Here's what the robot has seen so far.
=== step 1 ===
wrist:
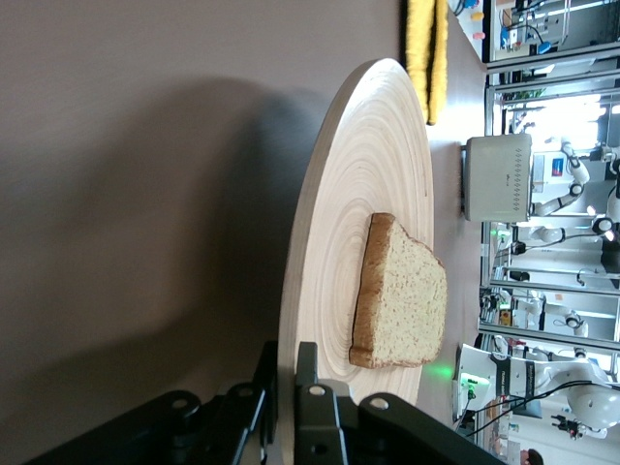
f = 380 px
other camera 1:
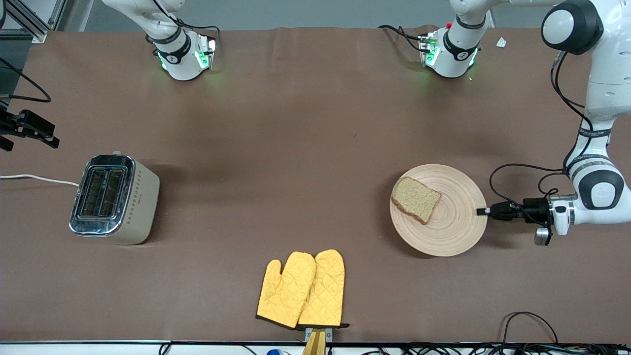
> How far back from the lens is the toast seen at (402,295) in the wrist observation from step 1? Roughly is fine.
293 millimetres.
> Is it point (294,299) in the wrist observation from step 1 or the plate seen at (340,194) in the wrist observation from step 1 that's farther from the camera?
The plate seen at (340,194) in the wrist observation from step 1.
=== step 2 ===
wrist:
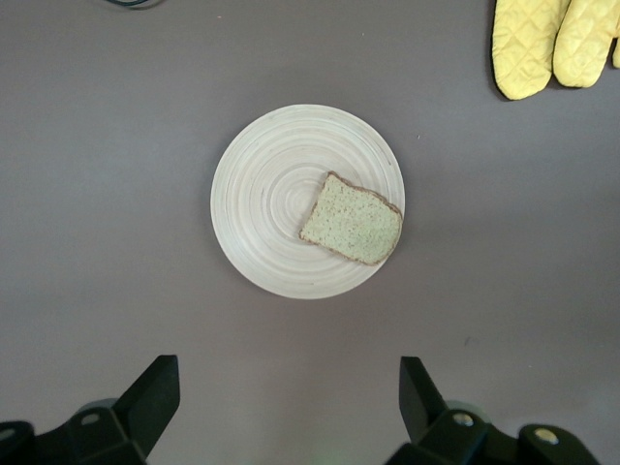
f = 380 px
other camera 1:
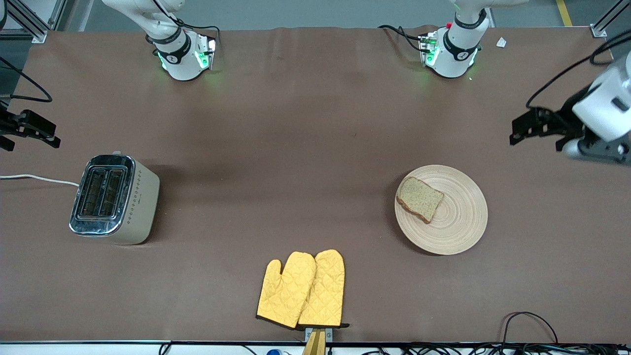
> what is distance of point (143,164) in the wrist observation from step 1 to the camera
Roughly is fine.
168 millimetres.
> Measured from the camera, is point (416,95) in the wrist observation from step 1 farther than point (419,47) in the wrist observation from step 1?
No.
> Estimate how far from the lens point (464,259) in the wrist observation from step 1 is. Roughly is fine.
1178 millimetres.
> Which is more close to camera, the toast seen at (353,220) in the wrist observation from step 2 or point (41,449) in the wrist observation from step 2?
Point (41,449) in the wrist observation from step 2.
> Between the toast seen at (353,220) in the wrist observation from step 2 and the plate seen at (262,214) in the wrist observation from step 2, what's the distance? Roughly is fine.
147 millimetres.
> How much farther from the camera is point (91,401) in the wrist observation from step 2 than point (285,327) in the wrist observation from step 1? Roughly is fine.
518 millimetres.
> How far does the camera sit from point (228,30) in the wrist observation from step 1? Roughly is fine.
213 millimetres.
